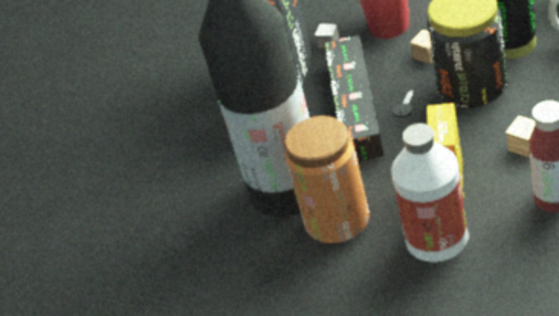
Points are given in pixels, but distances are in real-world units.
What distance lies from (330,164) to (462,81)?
0.241 m

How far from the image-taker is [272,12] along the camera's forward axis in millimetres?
1179

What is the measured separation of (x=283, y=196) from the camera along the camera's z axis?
4.255 feet

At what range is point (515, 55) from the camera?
142.8 cm

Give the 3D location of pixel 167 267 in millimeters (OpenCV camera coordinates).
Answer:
(-123, 121, 1301)

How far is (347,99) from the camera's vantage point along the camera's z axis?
1.384 metres

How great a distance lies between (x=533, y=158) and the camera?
1.201m

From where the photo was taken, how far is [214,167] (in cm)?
140.5

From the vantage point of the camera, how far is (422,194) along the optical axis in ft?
3.799

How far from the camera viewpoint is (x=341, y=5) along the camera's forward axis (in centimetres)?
158.7

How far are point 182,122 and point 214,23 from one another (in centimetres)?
33.0

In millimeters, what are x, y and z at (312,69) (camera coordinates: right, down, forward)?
(42, -113, 1500)

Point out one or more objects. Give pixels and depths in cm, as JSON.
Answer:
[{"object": "bottle", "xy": [552, 159], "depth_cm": 118.6}]
